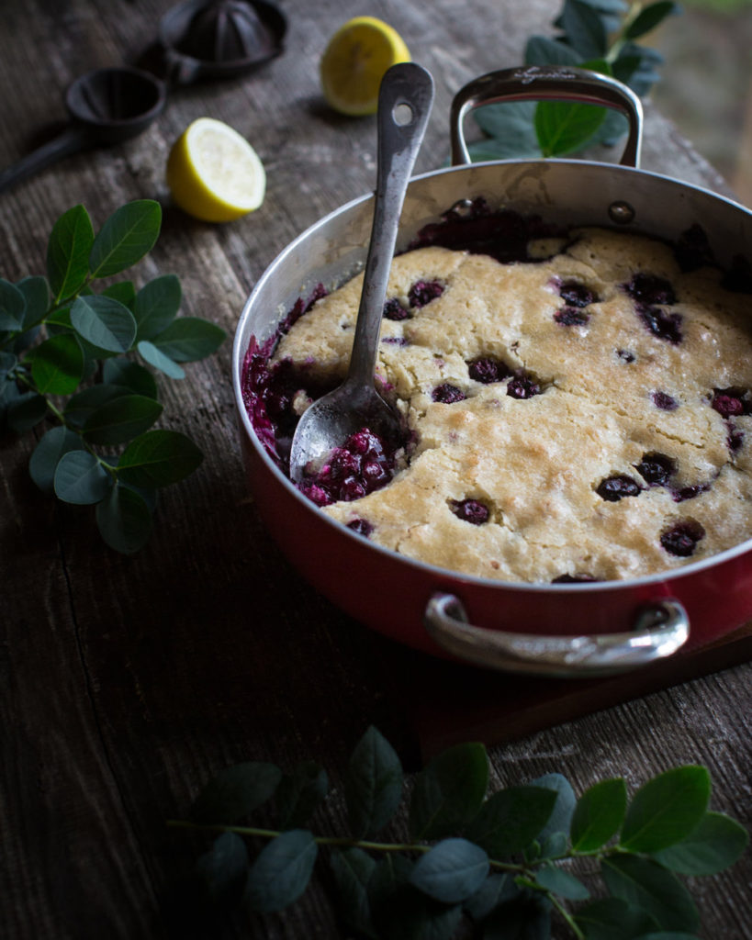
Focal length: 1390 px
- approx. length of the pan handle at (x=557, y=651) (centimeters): 9.6
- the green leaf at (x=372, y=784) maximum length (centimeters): 4.2
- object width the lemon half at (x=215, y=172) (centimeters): 5.5
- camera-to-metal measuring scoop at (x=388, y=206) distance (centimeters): 64.4
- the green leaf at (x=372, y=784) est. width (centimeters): 2.2
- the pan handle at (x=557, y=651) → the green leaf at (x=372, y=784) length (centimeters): 9.3
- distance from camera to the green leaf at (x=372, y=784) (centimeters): 54.5
